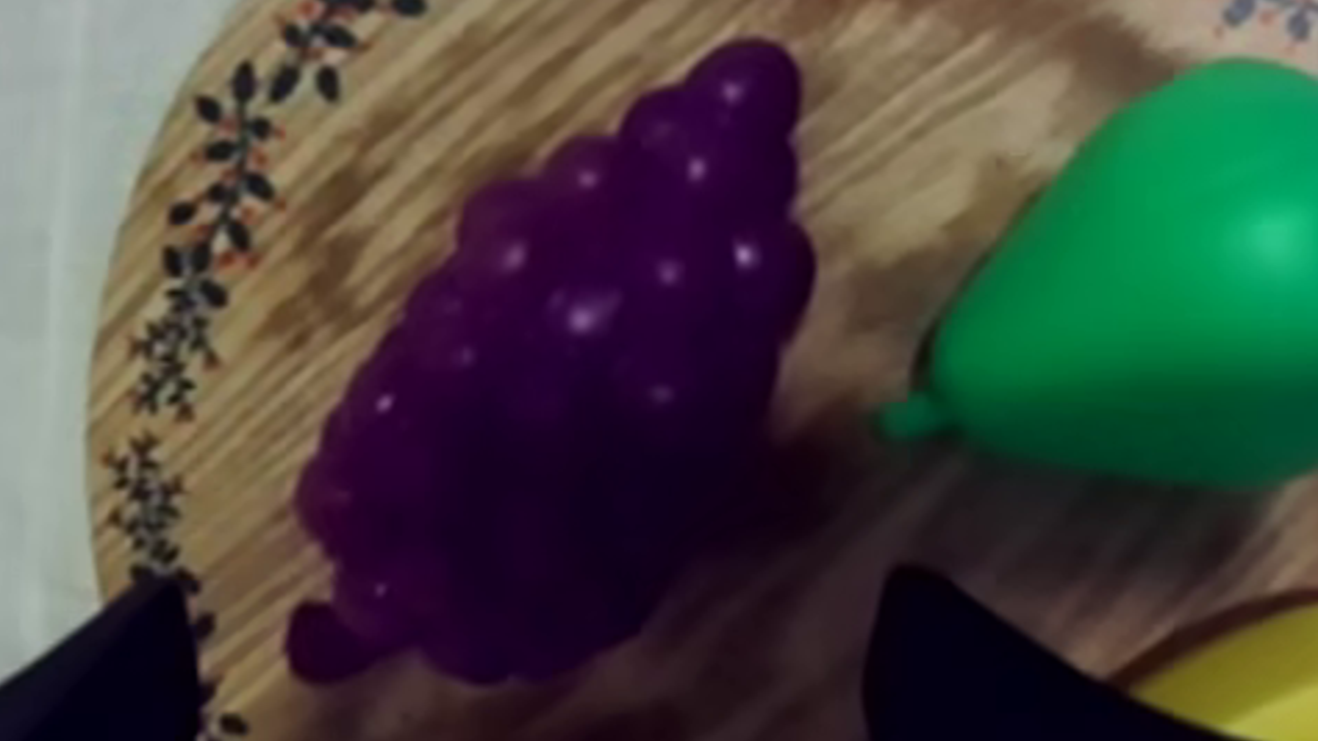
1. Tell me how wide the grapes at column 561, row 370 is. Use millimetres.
about 63 mm
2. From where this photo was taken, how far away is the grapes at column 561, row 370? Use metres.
about 0.163 m
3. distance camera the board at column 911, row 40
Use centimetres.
about 18.5 cm
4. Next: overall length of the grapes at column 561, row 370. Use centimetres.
about 12.0 cm
